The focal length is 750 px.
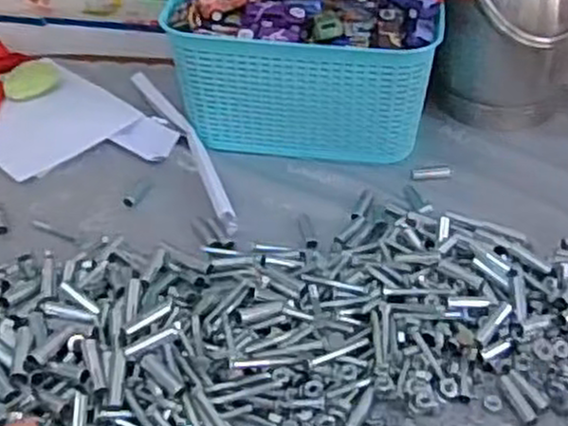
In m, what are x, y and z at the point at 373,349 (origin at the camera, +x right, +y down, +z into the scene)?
(0.068, 0.103, 0.566)

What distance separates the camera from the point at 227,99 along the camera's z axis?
75.6 cm

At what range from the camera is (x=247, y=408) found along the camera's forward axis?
538 millimetres

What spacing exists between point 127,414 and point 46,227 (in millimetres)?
243

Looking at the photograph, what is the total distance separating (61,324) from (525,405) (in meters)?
0.346

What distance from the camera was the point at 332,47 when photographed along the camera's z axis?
2.311 ft

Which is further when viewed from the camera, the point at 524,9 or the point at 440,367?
the point at 524,9

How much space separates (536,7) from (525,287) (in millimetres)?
336

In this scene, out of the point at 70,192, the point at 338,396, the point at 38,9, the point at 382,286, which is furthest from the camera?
the point at 38,9

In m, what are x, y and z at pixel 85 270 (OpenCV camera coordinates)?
(-0.164, 0.048, 0.646)

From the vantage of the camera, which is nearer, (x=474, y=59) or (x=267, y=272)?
(x=267, y=272)

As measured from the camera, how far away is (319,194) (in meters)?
0.736

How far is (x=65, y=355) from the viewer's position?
1.814 feet

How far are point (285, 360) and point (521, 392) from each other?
174 mm

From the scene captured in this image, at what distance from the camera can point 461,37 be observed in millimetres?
798

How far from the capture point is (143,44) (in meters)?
0.955

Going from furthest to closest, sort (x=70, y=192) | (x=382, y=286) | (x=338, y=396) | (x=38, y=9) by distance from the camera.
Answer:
(x=38, y=9)
(x=70, y=192)
(x=382, y=286)
(x=338, y=396)

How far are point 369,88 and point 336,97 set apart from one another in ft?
0.116

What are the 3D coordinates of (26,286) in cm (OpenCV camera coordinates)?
(-20.5, 5.8, 62.3)

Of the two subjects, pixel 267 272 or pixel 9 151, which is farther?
pixel 9 151

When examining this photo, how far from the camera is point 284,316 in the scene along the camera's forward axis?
57.4 cm

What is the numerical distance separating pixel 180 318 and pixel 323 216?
0.630ft

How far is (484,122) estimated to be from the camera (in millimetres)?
825
